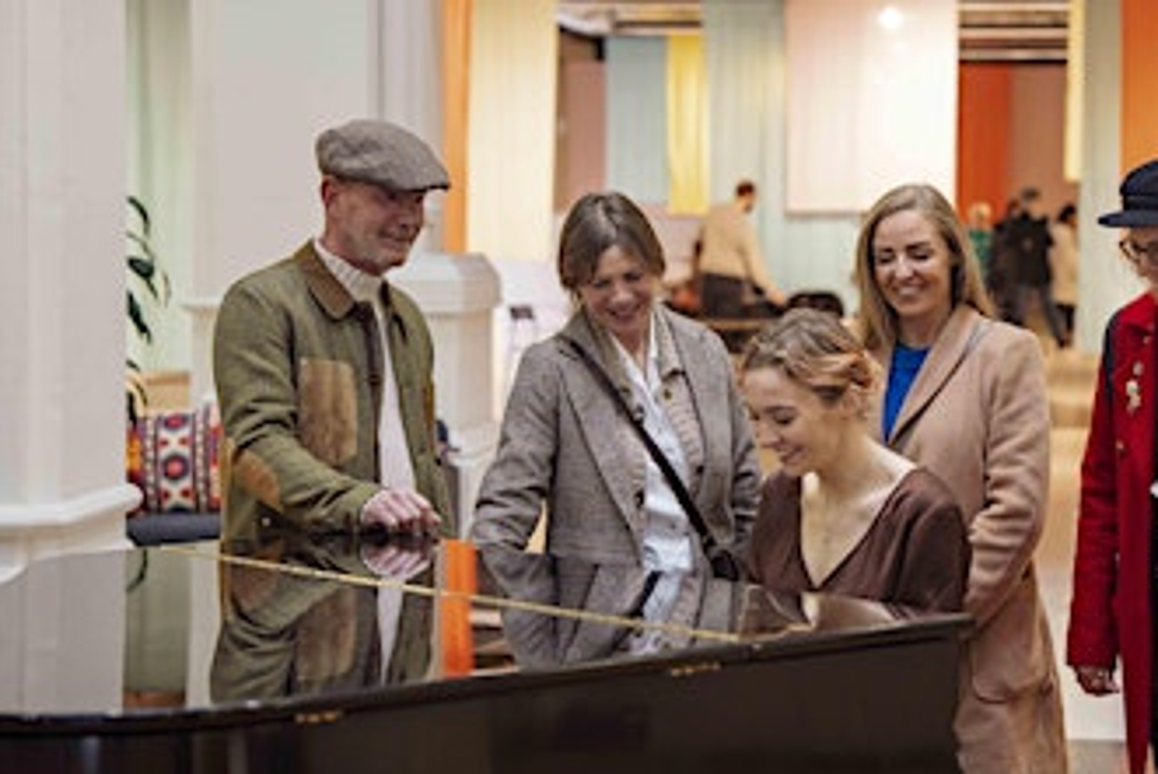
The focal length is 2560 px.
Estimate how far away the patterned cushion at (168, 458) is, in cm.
808.6
